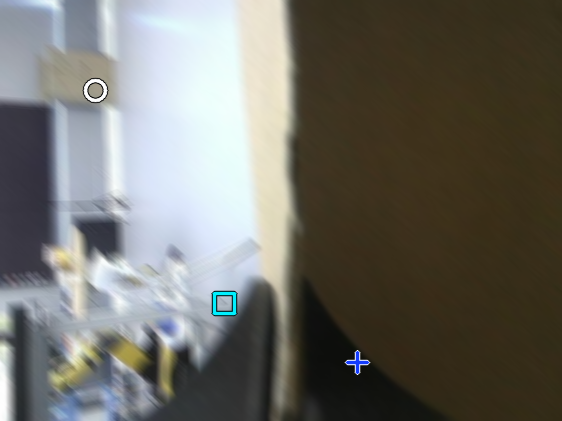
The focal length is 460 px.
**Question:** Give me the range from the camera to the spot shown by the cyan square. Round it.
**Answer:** around 6 ft

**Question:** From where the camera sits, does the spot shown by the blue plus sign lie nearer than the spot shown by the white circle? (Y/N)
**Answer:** Y

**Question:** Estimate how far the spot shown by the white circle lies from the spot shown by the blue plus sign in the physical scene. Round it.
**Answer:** around 16 ft

